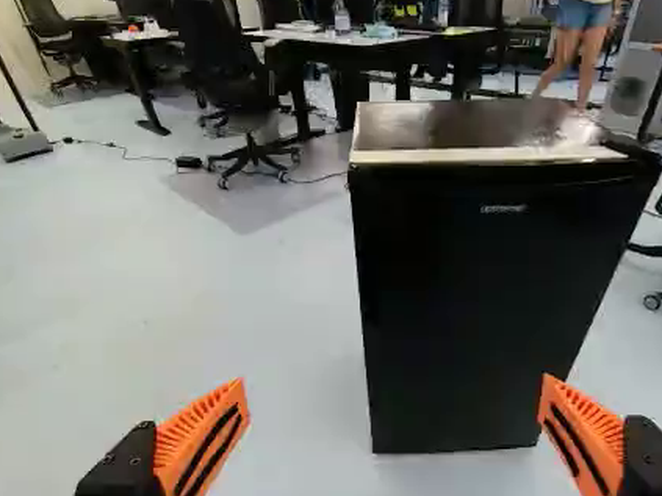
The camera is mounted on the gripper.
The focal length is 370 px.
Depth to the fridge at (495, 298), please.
63.7 cm.
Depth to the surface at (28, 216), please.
246.2 cm.
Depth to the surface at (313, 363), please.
123.0 cm.
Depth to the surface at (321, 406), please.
108.1 cm.
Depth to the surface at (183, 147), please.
332.5 cm.
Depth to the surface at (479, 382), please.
75.7 cm.
